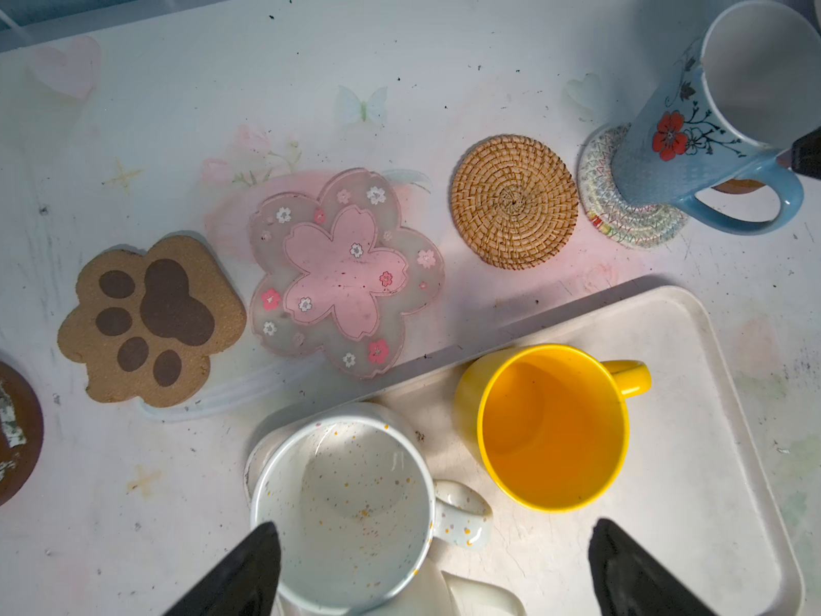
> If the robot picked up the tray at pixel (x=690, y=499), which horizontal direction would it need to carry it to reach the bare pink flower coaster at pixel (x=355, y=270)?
left
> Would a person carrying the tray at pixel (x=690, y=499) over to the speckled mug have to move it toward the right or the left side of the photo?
left
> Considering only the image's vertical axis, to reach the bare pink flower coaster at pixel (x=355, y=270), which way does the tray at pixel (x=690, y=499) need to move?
up
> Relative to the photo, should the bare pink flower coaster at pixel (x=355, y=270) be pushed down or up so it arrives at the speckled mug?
down
